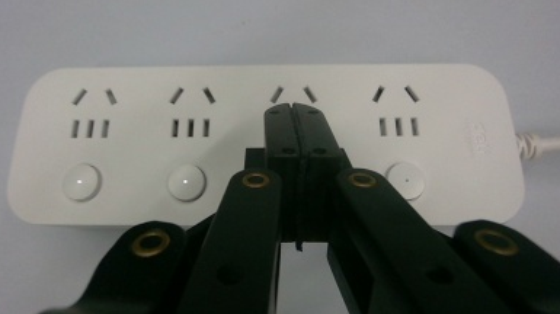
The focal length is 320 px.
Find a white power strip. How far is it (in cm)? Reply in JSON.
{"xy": [134, 137], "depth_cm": 13.0}
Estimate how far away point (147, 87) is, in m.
0.137
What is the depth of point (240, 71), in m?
0.138
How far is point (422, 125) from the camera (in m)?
0.130
